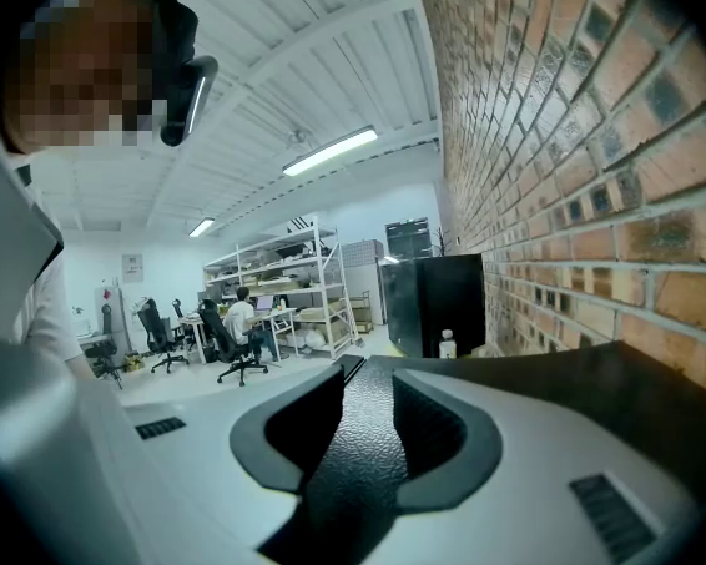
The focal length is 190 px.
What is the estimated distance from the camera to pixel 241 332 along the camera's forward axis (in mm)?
2315

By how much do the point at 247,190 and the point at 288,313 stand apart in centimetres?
240.3

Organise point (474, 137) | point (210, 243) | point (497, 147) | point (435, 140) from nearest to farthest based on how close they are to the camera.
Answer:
1. point (497, 147)
2. point (474, 137)
3. point (435, 140)
4. point (210, 243)

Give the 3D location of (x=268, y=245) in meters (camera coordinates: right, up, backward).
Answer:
(-1.453, 0.635, -3.060)

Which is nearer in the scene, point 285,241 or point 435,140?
point 435,140

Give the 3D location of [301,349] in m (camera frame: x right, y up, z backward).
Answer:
(-0.839, -1.088, -2.908)

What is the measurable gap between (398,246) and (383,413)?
4062 millimetres

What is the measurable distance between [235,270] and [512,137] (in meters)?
4.73

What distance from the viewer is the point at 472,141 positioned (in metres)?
0.69

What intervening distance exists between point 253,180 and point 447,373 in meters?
3.64

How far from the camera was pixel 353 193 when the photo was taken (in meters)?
2.87

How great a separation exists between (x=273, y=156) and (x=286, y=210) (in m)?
1.19

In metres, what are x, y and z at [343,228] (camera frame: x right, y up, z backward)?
(-0.220, 1.230, -4.192)

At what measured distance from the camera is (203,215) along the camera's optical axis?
3.60 meters

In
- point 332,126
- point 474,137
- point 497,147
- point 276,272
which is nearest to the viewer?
point 497,147

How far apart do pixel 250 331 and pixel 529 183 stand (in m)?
2.87

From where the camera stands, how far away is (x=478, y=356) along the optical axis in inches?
29.74

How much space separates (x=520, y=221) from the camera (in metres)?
0.43

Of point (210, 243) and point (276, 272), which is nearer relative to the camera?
point (276, 272)

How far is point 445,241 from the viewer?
3.16m

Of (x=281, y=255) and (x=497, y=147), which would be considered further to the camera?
(x=281, y=255)

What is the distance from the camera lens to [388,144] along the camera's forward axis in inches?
84.49

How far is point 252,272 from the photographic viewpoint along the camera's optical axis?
3167 millimetres
